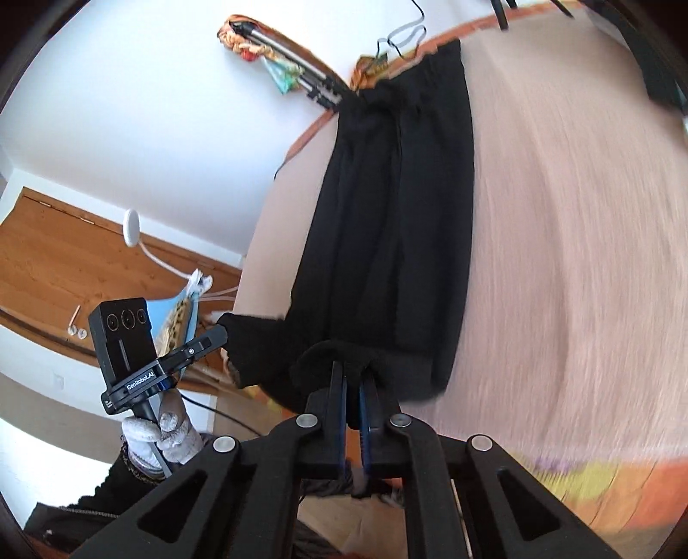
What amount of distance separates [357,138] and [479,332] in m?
0.31

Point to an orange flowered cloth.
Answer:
(602, 477)

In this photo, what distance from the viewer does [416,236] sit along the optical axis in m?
0.21

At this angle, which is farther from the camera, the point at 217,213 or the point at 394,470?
the point at 217,213

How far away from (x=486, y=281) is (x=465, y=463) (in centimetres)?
13.4

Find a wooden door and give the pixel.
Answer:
[64, 258]

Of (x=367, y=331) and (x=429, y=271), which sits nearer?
(x=429, y=271)

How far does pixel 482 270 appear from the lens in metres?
0.17

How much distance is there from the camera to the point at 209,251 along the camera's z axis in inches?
61.11

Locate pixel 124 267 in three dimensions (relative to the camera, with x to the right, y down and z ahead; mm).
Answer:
(-1277, -186, 1109)

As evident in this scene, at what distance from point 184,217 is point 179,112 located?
0.83 metres

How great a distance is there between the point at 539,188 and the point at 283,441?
0.21 metres

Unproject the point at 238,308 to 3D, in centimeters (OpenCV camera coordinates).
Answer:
(-23.9, 1.9, 54.8)

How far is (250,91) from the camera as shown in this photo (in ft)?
1.57

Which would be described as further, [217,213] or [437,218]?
[217,213]

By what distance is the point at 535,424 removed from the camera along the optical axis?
0.12 metres

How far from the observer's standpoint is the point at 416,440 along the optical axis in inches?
2.78

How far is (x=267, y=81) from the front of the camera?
44.6 centimetres

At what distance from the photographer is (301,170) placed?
0.49m
